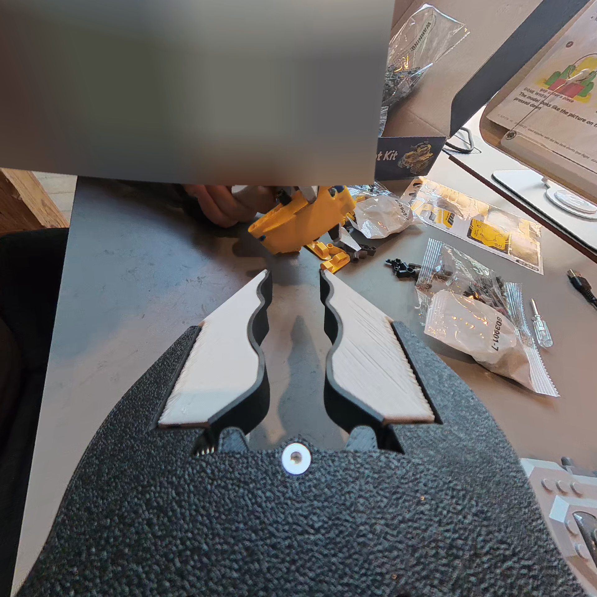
the plastic bags at (474, 329) depth value ... 0.198 m
which farther pixel (49, 374) vs pixel (474, 112) ... pixel (474, 112)
the grey table at (135, 290) camera distance ... 0.205 m
